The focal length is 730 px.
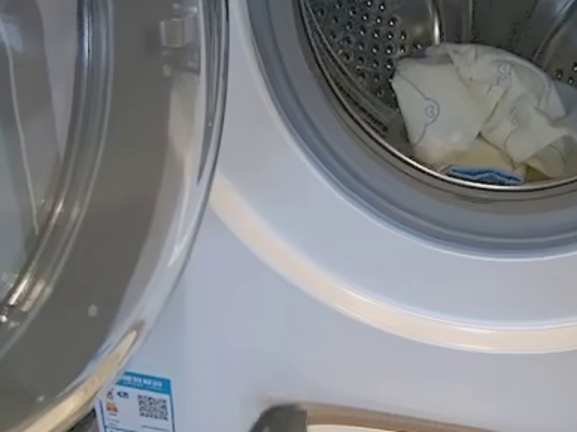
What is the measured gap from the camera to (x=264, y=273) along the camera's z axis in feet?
1.758

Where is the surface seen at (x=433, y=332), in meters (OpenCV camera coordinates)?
(0.106, 0.087, 0.531)

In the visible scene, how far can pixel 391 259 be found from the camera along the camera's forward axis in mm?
522

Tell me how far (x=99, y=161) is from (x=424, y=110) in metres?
0.306

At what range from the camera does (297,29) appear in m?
0.465

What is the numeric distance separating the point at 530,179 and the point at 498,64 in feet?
0.314

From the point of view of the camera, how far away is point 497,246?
500 mm

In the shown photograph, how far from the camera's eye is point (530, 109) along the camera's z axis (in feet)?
1.931

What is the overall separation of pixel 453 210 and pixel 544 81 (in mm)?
172

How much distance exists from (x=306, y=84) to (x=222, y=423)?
0.308m

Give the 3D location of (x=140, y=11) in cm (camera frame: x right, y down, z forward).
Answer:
(-6.0, -8.6, 34.4)

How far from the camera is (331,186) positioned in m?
0.507

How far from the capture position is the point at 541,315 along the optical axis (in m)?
0.509

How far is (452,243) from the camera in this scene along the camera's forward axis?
507 mm

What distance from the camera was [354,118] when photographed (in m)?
0.506

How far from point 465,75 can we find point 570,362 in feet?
0.803

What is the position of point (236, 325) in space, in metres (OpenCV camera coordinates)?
(-0.039, 0.084, 0.570)
